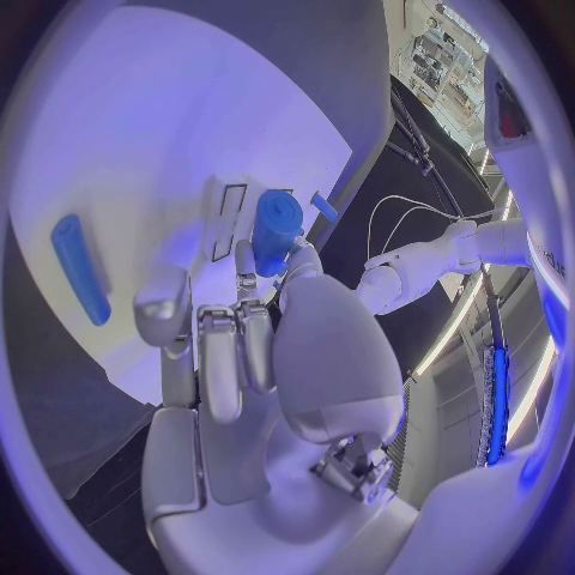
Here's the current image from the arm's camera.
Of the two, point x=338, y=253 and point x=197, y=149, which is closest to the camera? point x=197, y=149
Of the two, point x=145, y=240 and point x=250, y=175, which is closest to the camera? point x=145, y=240
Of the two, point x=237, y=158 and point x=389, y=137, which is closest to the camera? point x=237, y=158
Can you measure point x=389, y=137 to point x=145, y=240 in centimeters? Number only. 80.9
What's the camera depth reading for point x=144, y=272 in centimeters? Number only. 8.1
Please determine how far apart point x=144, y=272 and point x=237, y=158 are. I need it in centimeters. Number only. 8.4
